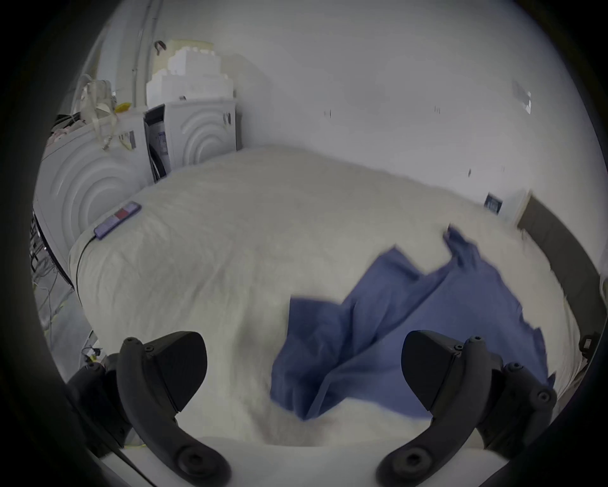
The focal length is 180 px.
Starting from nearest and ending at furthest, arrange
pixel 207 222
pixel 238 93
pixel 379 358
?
pixel 379 358
pixel 207 222
pixel 238 93

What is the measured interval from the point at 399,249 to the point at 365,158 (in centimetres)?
86.9

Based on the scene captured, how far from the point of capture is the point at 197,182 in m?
0.506

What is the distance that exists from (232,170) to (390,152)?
901 mm

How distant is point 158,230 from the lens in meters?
0.318

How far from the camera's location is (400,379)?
16.0cm

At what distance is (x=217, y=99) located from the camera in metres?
0.728

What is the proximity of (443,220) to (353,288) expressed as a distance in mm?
505

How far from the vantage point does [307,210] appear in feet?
1.408

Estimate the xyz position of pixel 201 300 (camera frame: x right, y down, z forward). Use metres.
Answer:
(-0.149, 0.081, 0.224)

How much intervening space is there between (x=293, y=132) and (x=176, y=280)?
114.3 centimetres

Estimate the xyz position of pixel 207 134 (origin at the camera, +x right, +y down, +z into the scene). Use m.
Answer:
(-0.548, -0.619, 0.795)

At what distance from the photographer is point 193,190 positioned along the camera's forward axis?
46.5 cm

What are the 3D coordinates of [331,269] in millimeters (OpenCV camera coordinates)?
(45, 43, 296)

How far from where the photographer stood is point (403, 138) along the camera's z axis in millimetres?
841

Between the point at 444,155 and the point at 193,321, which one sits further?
the point at 444,155

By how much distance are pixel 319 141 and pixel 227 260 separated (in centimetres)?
104.2

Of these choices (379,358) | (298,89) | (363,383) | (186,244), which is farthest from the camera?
(298,89)

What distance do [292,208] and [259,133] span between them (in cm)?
103.2

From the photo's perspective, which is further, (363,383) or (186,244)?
(186,244)

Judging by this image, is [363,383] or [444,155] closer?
[363,383]

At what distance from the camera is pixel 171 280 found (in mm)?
238

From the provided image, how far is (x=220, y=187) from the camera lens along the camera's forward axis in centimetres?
48.6
